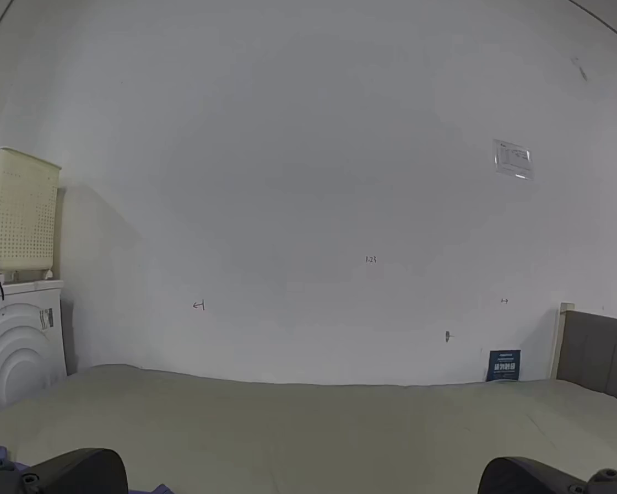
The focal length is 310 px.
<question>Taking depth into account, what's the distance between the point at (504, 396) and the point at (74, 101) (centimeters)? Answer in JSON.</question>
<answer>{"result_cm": 227.0}</answer>
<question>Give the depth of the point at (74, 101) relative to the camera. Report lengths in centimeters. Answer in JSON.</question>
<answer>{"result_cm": 119.3}</answer>
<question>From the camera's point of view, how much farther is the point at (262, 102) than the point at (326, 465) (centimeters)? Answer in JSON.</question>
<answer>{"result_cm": 67.7}</answer>
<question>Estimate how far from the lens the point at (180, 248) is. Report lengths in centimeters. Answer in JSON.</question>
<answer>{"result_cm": 113.6}</answer>
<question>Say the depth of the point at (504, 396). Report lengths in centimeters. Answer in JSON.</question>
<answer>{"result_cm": 87.0}</answer>
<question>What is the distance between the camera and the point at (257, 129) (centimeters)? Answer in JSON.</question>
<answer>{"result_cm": 118.3}</answer>
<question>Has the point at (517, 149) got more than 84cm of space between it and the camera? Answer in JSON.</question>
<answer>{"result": true}</answer>
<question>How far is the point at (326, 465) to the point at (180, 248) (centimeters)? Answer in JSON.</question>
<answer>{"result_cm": 92.3}</answer>
